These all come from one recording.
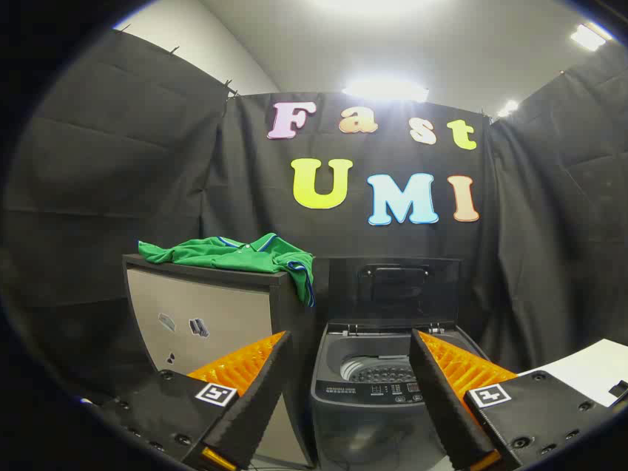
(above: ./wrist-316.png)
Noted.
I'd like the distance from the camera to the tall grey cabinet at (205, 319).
~36.2 cm.
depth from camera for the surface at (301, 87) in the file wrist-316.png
~266.2 cm.
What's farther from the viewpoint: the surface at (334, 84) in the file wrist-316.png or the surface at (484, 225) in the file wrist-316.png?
The surface at (334, 84) in the file wrist-316.png.
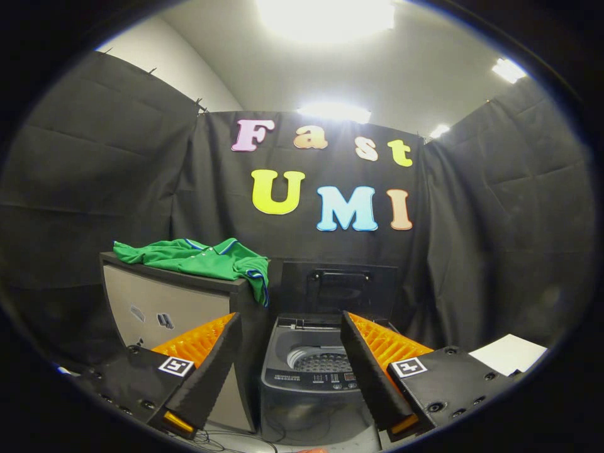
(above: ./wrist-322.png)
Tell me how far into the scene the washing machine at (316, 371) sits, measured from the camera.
~34.0 cm.
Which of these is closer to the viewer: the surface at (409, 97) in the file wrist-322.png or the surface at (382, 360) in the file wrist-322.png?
The surface at (382, 360) in the file wrist-322.png.
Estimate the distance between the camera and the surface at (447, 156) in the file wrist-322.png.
~108.2 cm.
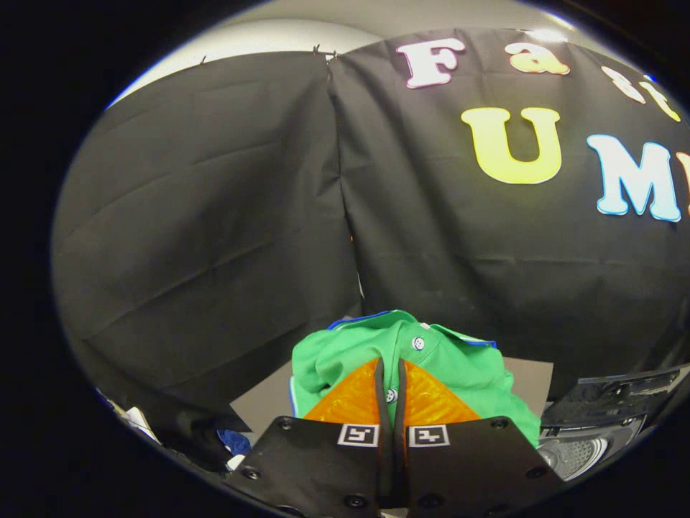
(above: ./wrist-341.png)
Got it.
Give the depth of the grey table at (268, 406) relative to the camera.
~26.1 cm.
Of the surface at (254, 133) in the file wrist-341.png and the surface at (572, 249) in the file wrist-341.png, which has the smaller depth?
The surface at (572, 249) in the file wrist-341.png.
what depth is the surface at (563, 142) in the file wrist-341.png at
~37.5 cm.
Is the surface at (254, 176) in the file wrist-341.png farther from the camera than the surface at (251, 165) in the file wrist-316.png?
No.
